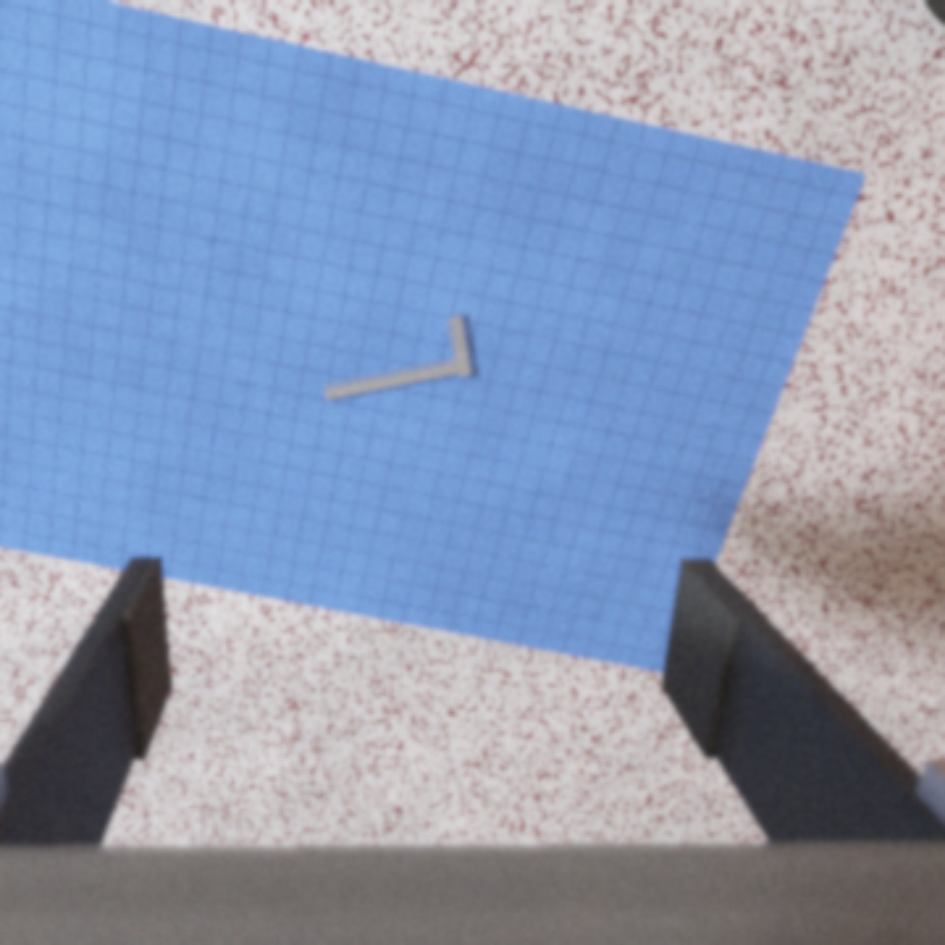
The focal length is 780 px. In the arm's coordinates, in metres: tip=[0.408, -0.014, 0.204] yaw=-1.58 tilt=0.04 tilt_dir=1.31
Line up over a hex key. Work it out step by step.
Hex key: pixel (413, 374)
Where the gripper would land: (396, 335)
Error right in the image: about 0.008 m
Error up in the image: about -0.017 m
Image right, in the arm's axes = (cos(yaw), sin(yaw)) = (cos(-1.58), sin(-1.58)) = (-0.009, -1.000)
Image up, in the arm's axes = (-sin(yaw), cos(yaw)) = (1.000, -0.009)
Move = error right * image right + error up * image up = 0.008 * (-0.009, -1.000) + (-0.017) * (1.000, -0.009) = (-0.017, -0.008) m
New position = tip + move = (0.408, -0.014) + (-0.017, -0.008) = (0.391, -0.022) m
Distance to move = sqrt((-0.017)^2 + (-0.008)^2) = 0.019 m
Already lined up (within 0.02 m)? 0.019 < 0.02, so yes
